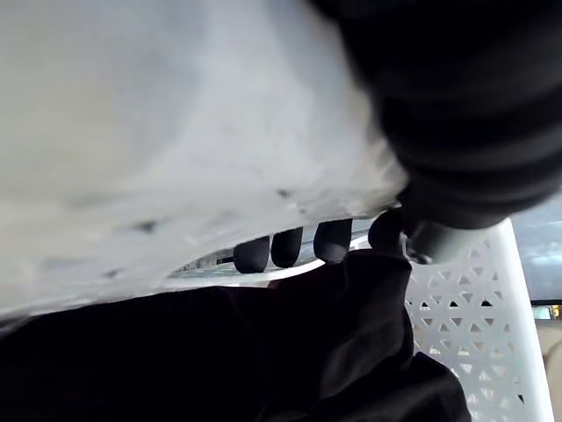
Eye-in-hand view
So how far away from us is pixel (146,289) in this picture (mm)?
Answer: ~95 mm
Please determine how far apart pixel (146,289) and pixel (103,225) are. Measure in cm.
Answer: ~3.7 cm
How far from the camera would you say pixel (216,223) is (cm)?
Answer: ~8.0 cm
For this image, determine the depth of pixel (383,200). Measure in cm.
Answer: ~8.9 cm
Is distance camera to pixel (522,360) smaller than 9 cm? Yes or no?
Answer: no
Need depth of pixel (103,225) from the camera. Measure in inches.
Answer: ~2.6 in
